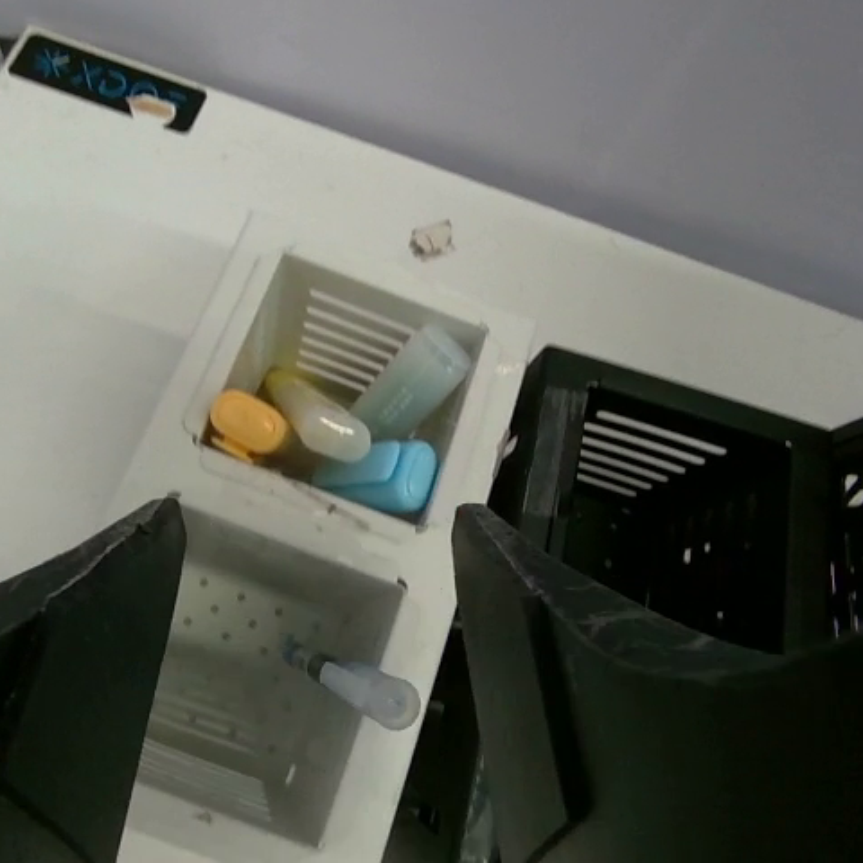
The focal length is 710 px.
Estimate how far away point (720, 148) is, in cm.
36.5
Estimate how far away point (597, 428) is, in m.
0.267
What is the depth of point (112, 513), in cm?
20.6
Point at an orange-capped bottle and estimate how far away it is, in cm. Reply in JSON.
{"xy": [252, 423], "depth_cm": 21.4}
